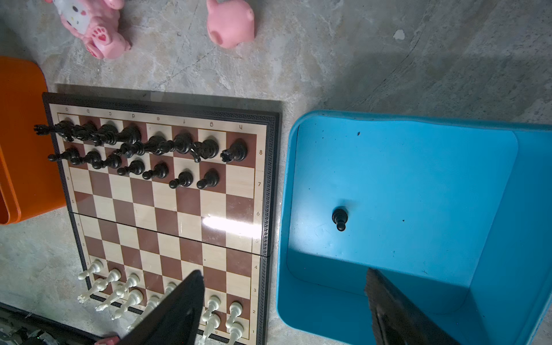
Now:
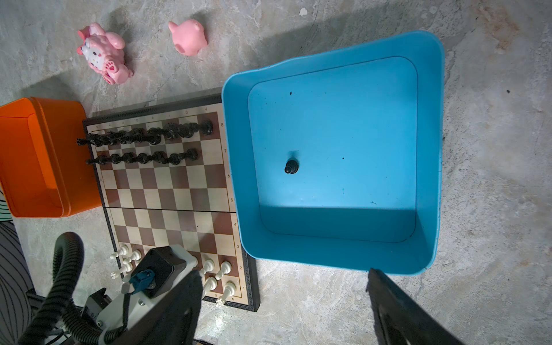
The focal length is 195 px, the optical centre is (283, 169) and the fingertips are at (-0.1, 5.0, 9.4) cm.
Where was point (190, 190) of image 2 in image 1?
[201, 218]
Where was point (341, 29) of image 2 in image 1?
[443, 72]
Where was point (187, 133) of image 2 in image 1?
[210, 154]
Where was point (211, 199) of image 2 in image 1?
[229, 234]
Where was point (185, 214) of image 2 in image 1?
[189, 243]
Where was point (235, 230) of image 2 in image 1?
[254, 273]
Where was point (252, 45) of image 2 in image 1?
[318, 57]
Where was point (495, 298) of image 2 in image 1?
out of view
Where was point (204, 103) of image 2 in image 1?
[240, 120]
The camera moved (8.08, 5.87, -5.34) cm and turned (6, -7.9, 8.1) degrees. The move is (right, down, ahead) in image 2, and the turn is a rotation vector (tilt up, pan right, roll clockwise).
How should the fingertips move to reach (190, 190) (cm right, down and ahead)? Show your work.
Same point in image 1: (201, 218)
Lens distortion: small
With the camera's turn undone = (201, 218) rotated by (-6, 7.9, -8.1) degrees = (238, 247)
Shift in y = 247 − 190 = 57 px
Pixels from centre = 247 − 169 = 78 px
Depth = (focal length × move down − pixels from centre × move ahead) / shift = (195 × 5.87 − 78 × (-5.34)) / 57 = (1144.65 − (-416.52)) / 57 = 1561.17 / 57 = 27.4 cm
Right of the camera ≈ -13.2 cm
Down from the camera ≈ 2.7 cm
From the fingertips = (right, down, depth) − fingertips = (-13.2, 2.7, 27.4) − (-0.1, 5.0, 9.4) = (-13.1, -2.3, 18.0) cm
If I closed now, would that point be between the fingertips? no
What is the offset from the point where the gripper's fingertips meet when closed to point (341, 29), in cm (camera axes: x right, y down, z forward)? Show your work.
Same point in image 1: (443, 72)
Lens distortion: small
With the camera's turn undone = (443, 72) rotated by (-6, 7.9, -8.1) degrees = (467, 61)
Shift in x = 467 − 341 = 126 px
Pixels from centre = 467 − 283 = 184 px
Depth = (focal length × move right − pixels from centre × move ahead) / shift = (195 × 8.08 − 184 × (-5.34)) / 126 = (1575.6 − (-982.56)) / 126 = 2558.16 / 126 = 20.3 cm
Right of the camera ≈ 6.0 cm
Down from the camera ≈ -13.8 cm
From the fingertips = (right, down, depth) − fingertips = (6.0, -13.8, 20.3) − (-0.1, 5.0, 9.4) = (6.1, -18.8, 10.9) cm
If I closed now, would that point be between the fingertips? no
